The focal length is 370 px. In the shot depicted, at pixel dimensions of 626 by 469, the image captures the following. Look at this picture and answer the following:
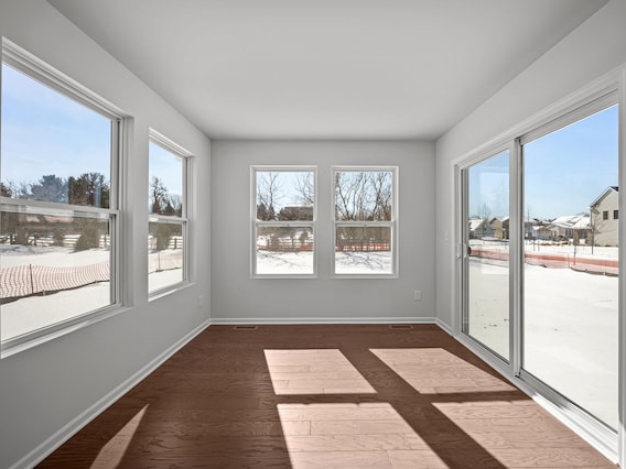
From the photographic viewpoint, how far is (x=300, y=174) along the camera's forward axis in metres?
5.28

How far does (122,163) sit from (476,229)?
355cm

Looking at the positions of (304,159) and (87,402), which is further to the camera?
(304,159)

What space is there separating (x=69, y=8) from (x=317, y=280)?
388 cm

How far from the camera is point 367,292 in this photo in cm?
520

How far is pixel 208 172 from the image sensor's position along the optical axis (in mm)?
5144

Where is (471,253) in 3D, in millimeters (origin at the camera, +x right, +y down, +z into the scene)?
(1798, 219, 4165)

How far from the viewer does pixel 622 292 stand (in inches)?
78.0

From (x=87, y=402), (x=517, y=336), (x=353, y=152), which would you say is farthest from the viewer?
(x=353, y=152)

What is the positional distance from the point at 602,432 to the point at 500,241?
1717 millimetres

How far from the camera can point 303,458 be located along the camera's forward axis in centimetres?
215

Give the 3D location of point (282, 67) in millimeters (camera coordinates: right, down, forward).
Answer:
(-237, -1321, 2955)

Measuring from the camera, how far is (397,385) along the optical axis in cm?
310

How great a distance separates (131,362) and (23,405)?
3.69ft

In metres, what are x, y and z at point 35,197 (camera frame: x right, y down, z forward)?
(-1.68, -0.22, 2.32)

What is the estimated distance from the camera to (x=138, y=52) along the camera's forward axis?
2.77 m

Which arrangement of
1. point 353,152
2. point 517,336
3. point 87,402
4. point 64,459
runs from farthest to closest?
point 353,152, point 517,336, point 87,402, point 64,459

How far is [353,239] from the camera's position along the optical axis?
5.27 metres

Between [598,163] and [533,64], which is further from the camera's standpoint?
[533,64]

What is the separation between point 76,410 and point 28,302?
795 mm

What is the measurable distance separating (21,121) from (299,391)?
263cm

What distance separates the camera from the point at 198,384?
3190 millimetres
